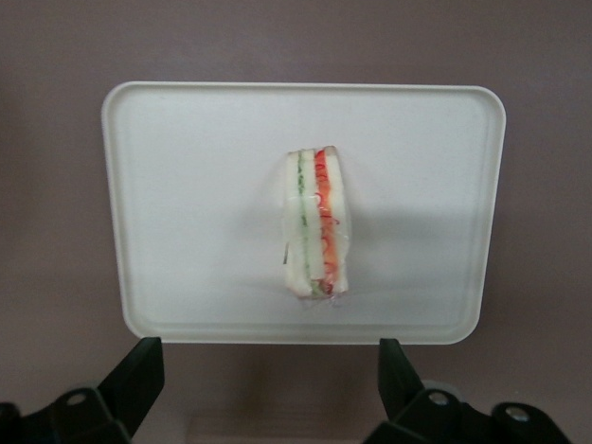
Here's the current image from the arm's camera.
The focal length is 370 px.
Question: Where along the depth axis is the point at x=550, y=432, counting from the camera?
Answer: 9 cm

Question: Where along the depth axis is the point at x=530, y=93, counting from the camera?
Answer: 34 cm

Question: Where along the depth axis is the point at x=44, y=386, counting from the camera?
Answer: 42 cm

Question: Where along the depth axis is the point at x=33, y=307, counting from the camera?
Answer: 40 cm

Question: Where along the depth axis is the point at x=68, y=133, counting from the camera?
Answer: 36 cm

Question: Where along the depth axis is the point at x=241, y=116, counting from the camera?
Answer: 35 cm

